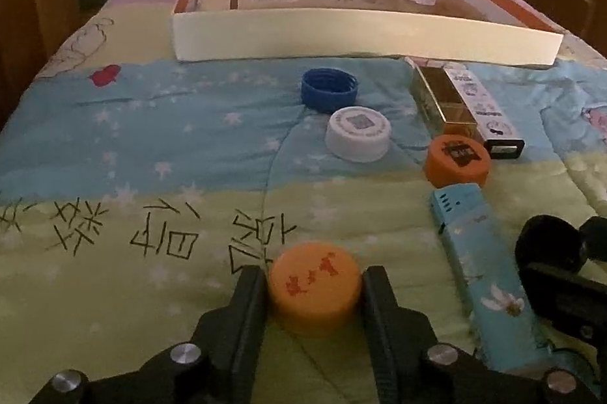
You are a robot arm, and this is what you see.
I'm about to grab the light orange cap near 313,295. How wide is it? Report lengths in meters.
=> approx. 0.027 m
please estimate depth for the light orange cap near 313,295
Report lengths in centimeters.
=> approx. 11.2 cm
